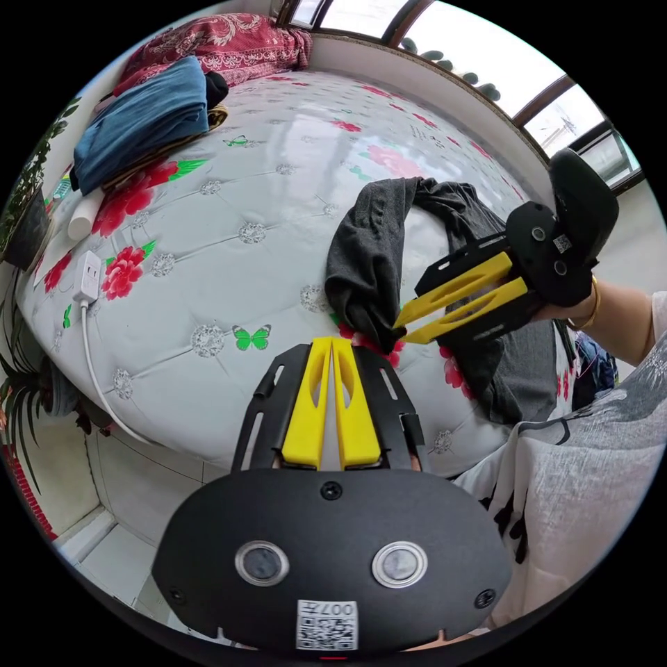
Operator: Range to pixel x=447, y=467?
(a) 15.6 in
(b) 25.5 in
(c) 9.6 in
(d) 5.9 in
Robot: (c)
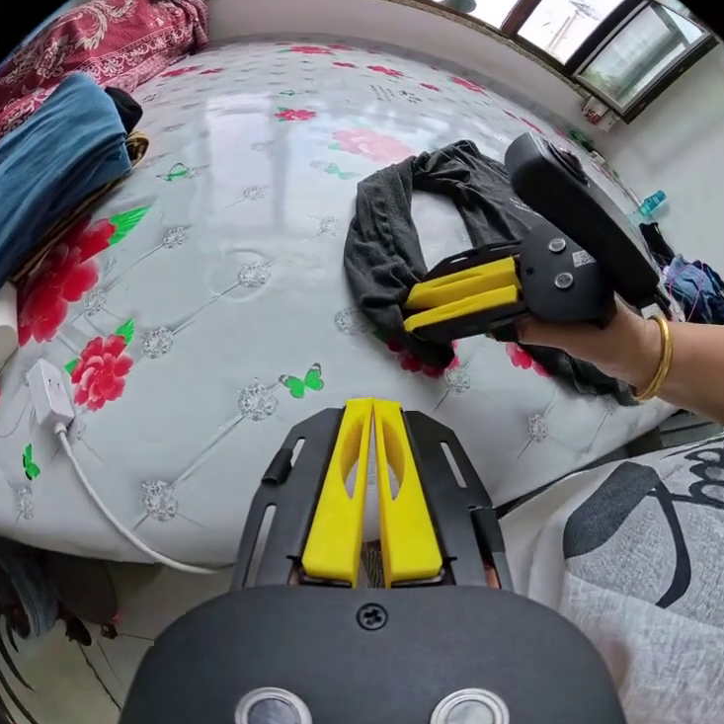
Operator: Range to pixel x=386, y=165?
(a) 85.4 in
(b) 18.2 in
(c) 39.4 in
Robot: (b)
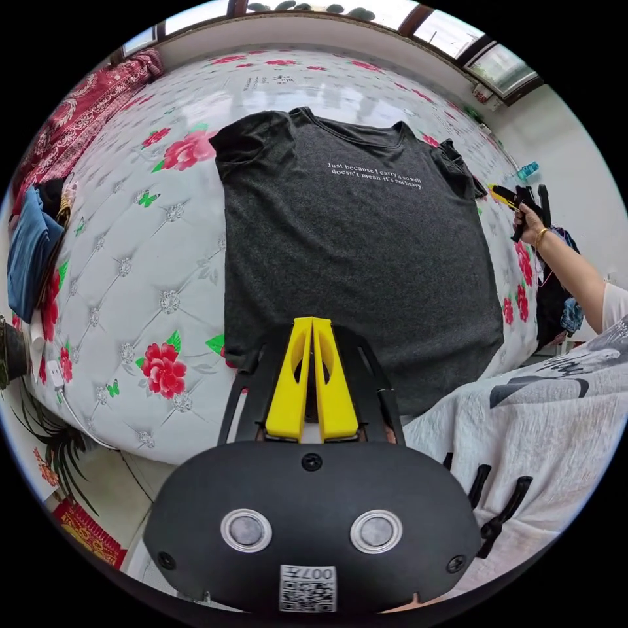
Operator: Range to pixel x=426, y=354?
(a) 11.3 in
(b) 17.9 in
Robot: (a)
